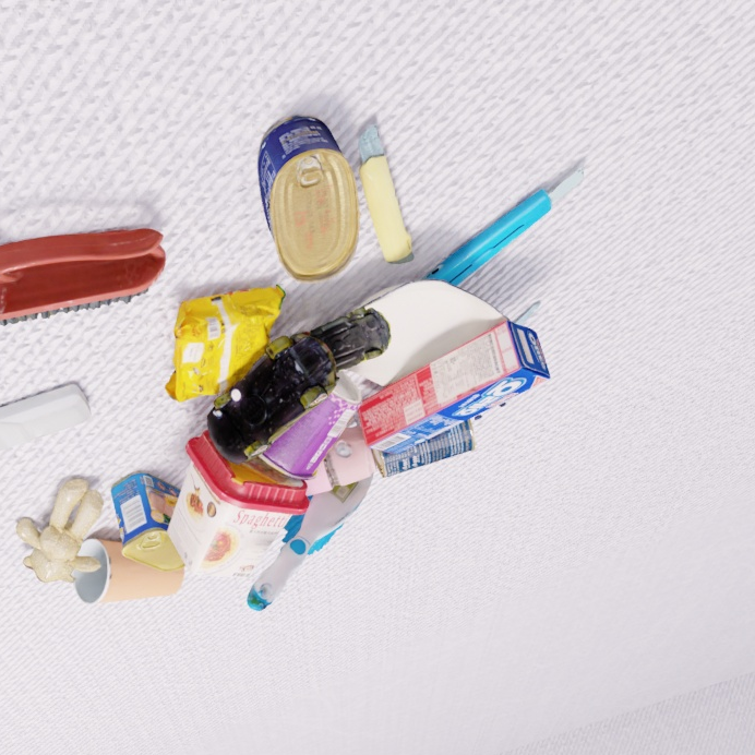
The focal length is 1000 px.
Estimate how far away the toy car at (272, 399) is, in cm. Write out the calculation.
Edge pixels: (212, 444), (326, 345)
Actual size ≈ 14.3 cm
Size in the image = √((326 - 212)² + (444 - 345)²) = 151 px
Distance from the camera = focal length × actual size / size in the image = 1000 × 14.3 / 151 = 94.7 cm
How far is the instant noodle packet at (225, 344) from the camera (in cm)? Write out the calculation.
Edge pixels: (176, 317), (277, 317)
Actual size ≈ 9.5 cm
Size in the image = 277 - 176 = 101 px
Distance from the camera = focal length × actual size / size in the image = 1000 × 9.5 / 101 = 94.1 cm
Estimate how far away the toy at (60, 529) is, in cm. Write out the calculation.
Edge pixels: (71, 477), (71, 582)
Actual size ≈ 11.8 cm
Size in the image = 582 - 477 = 105 px
Distance from the camera = focal length × actual size / size in the image = 1000 × 11.8 / 105 = 112.4 cm
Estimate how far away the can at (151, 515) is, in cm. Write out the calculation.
Edge pixels: (146, 472), (146, 565)
Actual size ≈ 10.4 cm
Size in the image = 565 - 472 = 93 px
Distance from the camera = focal length × actual size / size in the image = 1000 × 10.4 / 93 = 111.8 cm
